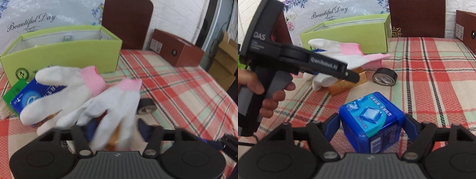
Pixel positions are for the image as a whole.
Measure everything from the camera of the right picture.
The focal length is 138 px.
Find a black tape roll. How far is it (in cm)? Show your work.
Position in the image: (385, 76)
Endpoints: (373, 74), (396, 79)
Size in the image = √((396 - 373)² + (79 - 74)²) = 24 px
Real size ≈ 4.5 cm
Depth = focal length × real size / size in the image = 138 × 4.5 / 24 = 25.9 cm
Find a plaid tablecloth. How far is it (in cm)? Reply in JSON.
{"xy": [453, 92], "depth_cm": 22.4}
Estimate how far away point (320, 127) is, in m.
0.10
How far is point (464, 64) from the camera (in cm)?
28.3
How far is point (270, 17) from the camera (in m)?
0.12
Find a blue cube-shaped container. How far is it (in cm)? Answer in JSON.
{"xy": [372, 125], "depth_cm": 10.7}
